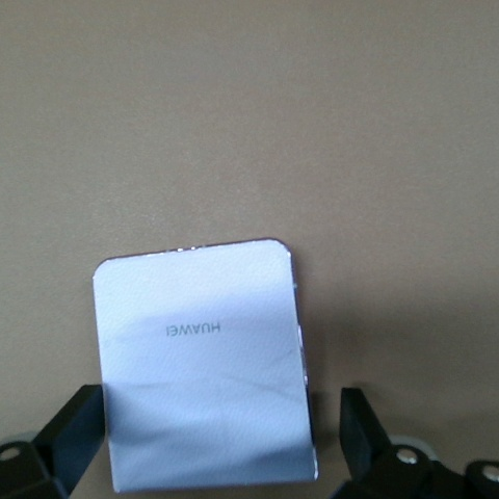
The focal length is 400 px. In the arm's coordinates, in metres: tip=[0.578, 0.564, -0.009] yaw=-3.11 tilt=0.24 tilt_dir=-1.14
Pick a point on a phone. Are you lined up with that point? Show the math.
Phone: pixel (200, 364)
Going straight down, the gripper lands at: (225, 397)
Error right in the image ≈ -0.005 m
Error up in the image ≈ 0.017 m
Image right, in the arm's axes = (cos(yaw), sin(yaw)) = (cos(-3.11), sin(-3.11)) = (-1.000, -0.032)
Image up, in the arm's axes = (-sin(yaw), cos(yaw)) = (0.032, -1.000)
Move = error right × image right + error up × image up = -0.005 × (-1.000, -0.032) + 0.017 × (0.032, -1.000) = (0.006, -0.017) m
New position = tip + move = (0.578, 0.564) + (0.006, -0.017) = (0.584, 0.547) m
Distance to move = √(0.006² + (-0.017)²) = 0.018 m
Lined up (within 0.02 m)? 0.018 < 0.02, so yes
